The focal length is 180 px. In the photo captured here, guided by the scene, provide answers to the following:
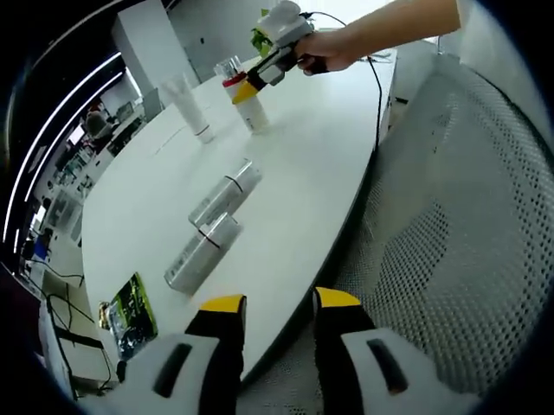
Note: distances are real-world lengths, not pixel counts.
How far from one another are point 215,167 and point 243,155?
2.24 inches

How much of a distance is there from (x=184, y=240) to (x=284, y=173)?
0.180 meters

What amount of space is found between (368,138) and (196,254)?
31.6cm

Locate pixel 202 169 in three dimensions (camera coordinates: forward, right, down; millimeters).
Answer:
(328, -152, -77)

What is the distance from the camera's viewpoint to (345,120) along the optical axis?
1.035 ft

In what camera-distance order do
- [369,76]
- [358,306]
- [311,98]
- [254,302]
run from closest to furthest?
[358,306] < [254,302] < [311,98] < [369,76]

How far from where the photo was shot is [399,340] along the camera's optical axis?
4.6cm

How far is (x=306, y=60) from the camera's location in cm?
23.2

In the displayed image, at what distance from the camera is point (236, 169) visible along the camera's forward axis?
0.257 meters

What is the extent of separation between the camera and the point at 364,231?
20.0 cm

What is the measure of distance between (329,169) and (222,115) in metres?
0.382

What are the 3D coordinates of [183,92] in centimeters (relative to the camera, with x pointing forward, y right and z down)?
(27.7, -19.4, -23.3)

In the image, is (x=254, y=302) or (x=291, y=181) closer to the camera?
(x=254, y=302)

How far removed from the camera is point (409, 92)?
1490mm

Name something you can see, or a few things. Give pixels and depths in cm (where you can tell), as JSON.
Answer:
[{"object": "white tube", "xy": [192, 107], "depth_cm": 30.8}, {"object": "white tabletop", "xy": [303, 164], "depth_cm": 27.0}, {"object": "green packet", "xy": [134, 309]}, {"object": "mesh chair seat", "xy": [450, 259]}]

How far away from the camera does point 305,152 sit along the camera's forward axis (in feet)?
0.933

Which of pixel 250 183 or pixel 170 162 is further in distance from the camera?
pixel 170 162

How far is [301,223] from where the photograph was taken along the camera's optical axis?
0.216m
